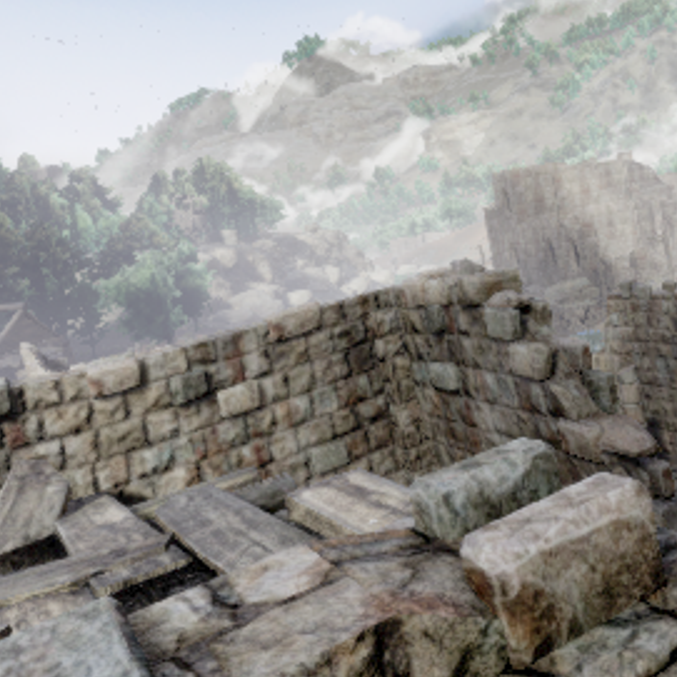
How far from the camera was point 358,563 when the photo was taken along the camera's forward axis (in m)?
2.69

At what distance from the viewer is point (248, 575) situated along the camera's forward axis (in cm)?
278

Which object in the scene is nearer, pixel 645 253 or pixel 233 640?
pixel 233 640

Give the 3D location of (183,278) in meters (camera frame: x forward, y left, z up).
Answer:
(71.64, 12.48, 5.55)

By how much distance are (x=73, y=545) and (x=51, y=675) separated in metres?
5.86

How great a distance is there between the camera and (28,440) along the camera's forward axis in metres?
11.2

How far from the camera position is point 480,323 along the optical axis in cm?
1056

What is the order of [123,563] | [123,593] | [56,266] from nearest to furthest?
[123,593], [123,563], [56,266]

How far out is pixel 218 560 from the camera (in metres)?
6.20

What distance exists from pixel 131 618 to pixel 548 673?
126 centimetres

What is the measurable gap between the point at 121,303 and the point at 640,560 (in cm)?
6911

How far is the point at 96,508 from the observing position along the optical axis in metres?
9.53

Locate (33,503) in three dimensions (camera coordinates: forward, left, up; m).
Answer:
(9.56, 3.07, -1.63)

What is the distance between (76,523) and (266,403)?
3887mm

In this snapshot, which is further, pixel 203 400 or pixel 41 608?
pixel 203 400

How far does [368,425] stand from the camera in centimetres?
1298

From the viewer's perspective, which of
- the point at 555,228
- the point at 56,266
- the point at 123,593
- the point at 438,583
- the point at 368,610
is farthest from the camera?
the point at 56,266

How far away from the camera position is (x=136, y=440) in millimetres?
11691

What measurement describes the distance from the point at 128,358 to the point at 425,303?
415 cm

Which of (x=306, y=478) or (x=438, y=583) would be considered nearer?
(x=438, y=583)

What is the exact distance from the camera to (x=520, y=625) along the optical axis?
2.39m

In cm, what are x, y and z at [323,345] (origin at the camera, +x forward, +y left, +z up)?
(1263, 13, -5)

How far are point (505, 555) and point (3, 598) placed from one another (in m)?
5.23
